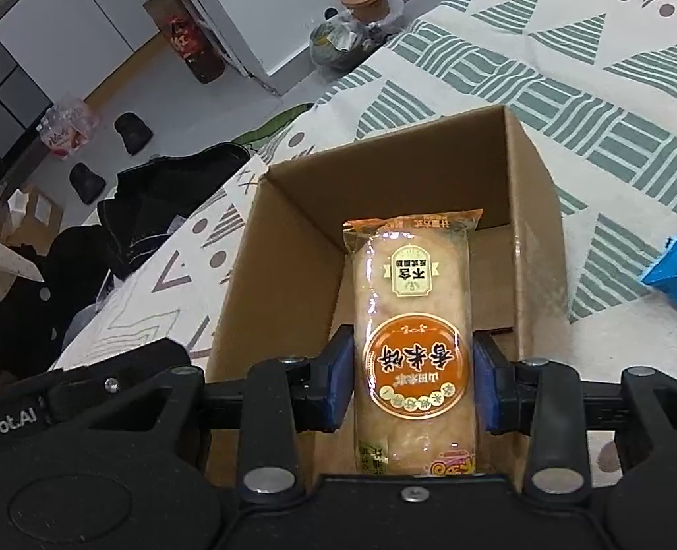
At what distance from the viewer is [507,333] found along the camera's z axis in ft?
0.839

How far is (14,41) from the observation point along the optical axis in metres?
1.847

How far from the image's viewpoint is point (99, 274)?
47.41 inches

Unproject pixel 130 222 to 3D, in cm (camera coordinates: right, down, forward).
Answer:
(-47.5, -10.6, 104.1)

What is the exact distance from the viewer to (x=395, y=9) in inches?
50.01

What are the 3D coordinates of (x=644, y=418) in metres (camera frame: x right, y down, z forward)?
(0.048, 0.025, 0.067)

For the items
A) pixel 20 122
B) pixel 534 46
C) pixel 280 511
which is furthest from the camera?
pixel 20 122

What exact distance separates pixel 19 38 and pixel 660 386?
269.3 centimetres

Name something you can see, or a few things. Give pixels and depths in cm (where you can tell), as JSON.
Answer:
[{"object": "open cardboard box", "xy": [540, 208]}, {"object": "bed", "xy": [632, 63], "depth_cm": 31.2}]

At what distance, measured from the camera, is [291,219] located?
1.011 feet

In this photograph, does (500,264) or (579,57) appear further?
(579,57)

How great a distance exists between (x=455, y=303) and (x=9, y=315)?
122.3cm

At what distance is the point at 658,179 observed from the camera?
0.262 m

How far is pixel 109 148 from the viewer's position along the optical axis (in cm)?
187.1

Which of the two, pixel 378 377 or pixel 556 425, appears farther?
pixel 378 377

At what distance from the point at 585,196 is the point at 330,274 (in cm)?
17.8

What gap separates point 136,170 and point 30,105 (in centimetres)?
220.3

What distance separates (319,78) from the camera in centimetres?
137.9
